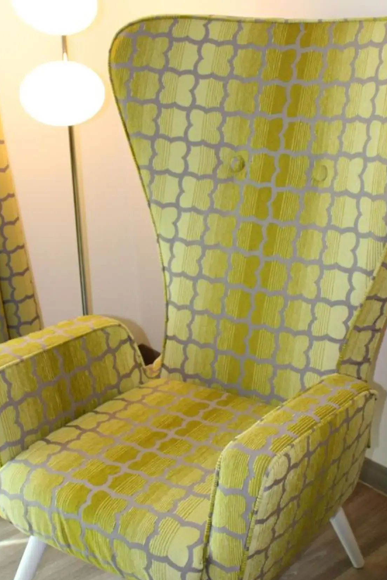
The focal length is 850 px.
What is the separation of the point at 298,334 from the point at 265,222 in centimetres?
23

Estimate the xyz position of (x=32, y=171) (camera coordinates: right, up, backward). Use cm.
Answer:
(-46, 34, -239)

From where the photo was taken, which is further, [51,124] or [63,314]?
[63,314]

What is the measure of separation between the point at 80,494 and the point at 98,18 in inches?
61.0

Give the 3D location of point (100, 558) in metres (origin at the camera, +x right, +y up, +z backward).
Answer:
(-0.15, -0.44, -1.39)

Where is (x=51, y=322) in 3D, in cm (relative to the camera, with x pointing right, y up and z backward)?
(-43, -10, -257)

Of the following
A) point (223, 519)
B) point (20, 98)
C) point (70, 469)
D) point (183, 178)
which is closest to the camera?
point (223, 519)

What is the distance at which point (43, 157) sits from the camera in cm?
240

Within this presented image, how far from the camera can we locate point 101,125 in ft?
8.29

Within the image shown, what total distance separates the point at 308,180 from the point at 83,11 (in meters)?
0.64

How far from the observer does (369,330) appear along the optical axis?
1.57 metres

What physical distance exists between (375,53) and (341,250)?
0.35 m

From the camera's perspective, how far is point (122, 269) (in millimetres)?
2686

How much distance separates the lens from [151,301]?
2.69m

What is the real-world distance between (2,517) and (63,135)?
1.13 meters

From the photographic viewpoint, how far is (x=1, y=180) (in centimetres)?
206

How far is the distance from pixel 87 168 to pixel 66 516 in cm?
136

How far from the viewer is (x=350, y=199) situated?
60.7 inches

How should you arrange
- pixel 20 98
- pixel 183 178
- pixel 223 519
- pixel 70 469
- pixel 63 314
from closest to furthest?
pixel 223 519
pixel 70 469
pixel 183 178
pixel 20 98
pixel 63 314

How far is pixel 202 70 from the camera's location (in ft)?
5.47

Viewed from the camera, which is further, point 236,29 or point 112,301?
point 112,301

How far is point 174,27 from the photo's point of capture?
5.51 ft

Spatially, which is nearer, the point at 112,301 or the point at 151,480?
the point at 151,480
